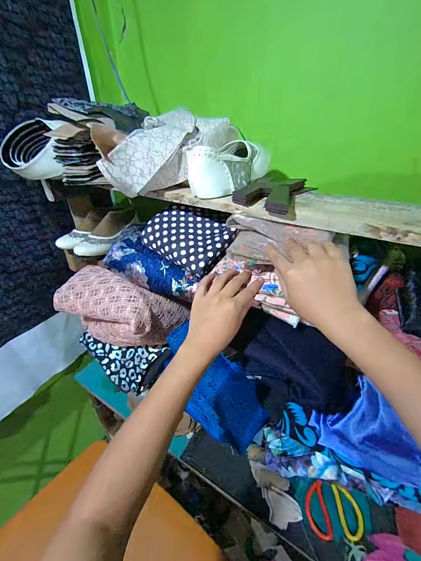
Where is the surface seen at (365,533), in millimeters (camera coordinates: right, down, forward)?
(346, 566, 552)

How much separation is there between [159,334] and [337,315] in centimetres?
41.9

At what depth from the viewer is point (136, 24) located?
0.69 metres

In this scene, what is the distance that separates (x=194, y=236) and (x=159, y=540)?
2.002ft

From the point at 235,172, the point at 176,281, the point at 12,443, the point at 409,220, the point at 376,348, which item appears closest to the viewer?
the point at 376,348

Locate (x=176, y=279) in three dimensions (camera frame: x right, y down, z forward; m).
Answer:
(-0.069, -0.002, 0.497)

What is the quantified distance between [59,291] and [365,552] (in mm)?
893

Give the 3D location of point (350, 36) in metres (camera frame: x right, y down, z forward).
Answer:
(0.383, -0.668, 0.676)

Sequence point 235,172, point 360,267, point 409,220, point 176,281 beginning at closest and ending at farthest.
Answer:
1. point 409,220
2. point 360,267
3. point 235,172
4. point 176,281

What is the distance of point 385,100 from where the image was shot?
672 mm

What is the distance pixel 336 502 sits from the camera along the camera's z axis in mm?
594

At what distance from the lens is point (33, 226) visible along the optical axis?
2.330ft

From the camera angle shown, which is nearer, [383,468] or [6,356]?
[383,468]

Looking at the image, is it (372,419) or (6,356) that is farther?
(6,356)

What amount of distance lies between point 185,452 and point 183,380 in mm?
556

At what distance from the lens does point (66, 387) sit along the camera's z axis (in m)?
1.00

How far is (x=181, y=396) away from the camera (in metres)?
0.30

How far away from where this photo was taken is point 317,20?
0.69 meters

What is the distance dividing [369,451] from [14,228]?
91.6cm

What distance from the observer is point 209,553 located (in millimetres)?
471

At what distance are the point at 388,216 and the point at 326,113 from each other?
62.5 cm

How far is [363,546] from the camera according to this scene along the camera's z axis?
539 mm
